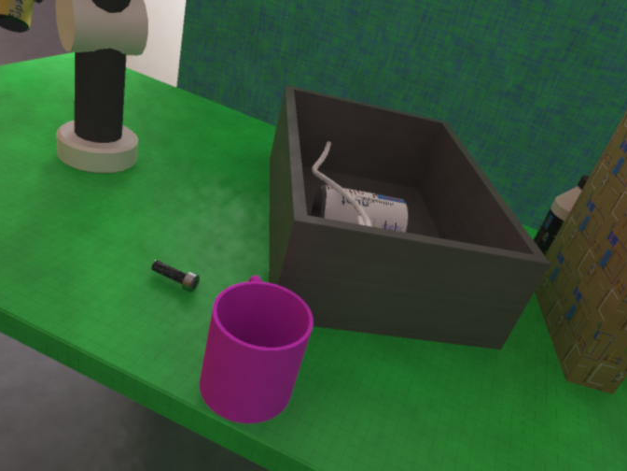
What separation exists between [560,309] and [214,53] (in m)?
1.044

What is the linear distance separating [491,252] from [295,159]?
227 mm

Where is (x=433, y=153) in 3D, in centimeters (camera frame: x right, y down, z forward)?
(19.0, -12.9, 84.0)

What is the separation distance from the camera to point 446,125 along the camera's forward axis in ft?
2.690

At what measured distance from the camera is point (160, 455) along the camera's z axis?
1388mm

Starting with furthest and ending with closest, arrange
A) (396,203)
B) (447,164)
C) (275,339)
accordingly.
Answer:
(447,164) → (396,203) → (275,339)

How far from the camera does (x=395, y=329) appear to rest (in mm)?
556

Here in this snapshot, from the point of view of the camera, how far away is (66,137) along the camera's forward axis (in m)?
0.678

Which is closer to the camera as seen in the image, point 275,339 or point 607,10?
point 275,339

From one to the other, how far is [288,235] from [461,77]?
0.806 metres

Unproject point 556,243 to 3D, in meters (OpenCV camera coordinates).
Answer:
(0.314, 0.010, 0.676)

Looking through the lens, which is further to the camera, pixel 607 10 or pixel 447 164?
pixel 607 10

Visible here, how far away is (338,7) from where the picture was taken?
1.176 metres

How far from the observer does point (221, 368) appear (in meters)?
0.409

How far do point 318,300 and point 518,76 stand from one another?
0.812 metres

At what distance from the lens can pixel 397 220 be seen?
0.639 meters

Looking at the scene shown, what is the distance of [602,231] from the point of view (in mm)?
574
